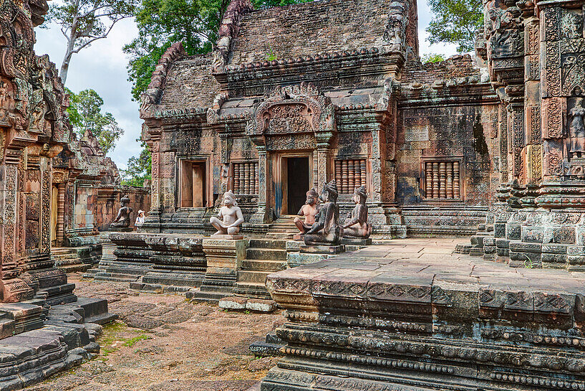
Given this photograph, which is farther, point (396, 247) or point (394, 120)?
point (394, 120)

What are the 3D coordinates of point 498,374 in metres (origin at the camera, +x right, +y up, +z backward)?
(1.52, -1.32, -3.83)

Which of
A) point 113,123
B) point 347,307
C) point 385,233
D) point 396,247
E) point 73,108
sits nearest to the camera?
point 347,307

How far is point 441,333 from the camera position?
3991mm

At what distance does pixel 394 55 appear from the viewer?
41.9ft

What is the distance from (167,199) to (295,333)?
1136 centimetres

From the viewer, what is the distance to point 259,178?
1314 centimetres

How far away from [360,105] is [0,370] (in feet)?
31.9

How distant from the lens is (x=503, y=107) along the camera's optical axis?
33.4ft

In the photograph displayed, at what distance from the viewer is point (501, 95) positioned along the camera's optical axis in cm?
875

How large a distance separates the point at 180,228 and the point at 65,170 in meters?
3.98

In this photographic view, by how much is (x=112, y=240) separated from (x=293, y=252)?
18.9ft

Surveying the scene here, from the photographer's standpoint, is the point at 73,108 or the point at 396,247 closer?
the point at 396,247

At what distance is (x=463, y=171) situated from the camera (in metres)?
12.5

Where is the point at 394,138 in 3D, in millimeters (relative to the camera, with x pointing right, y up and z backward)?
(2659, 1490, -12908)

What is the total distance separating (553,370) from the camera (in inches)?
147

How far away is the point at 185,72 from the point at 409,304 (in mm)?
14427

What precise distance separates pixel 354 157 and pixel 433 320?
28.9ft

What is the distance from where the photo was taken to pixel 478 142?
12379 millimetres

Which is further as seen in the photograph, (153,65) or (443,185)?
(153,65)

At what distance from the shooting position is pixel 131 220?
21.8 meters

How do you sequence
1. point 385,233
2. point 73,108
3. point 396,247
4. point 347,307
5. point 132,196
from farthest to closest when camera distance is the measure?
point 73,108 → point 132,196 → point 385,233 → point 396,247 → point 347,307

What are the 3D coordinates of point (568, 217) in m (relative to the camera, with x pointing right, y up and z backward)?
(2.98, -0.23, -5.54)
